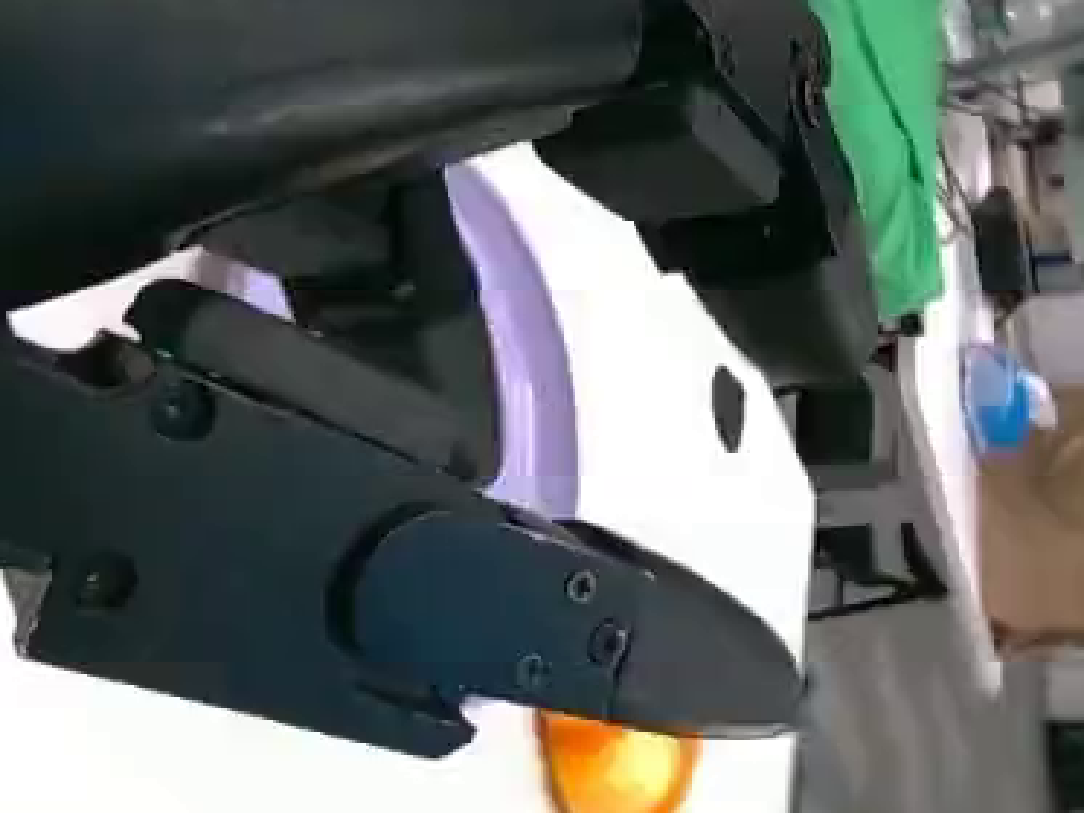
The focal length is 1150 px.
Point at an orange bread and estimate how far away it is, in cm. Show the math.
Location: (608, 773)
Edges: (542, 769), (690, 795)
Size in the image = sqrt((690 - 542)**2 + (795 - 769)**2) = 150 px
Actual size ~ 6.4 cm
Distance = focal length * actual size / size in the image = 1150 * 6.4 / 150 = 49.1 cm
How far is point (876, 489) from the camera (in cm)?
124.1
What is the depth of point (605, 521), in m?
0.546
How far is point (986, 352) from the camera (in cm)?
130.3
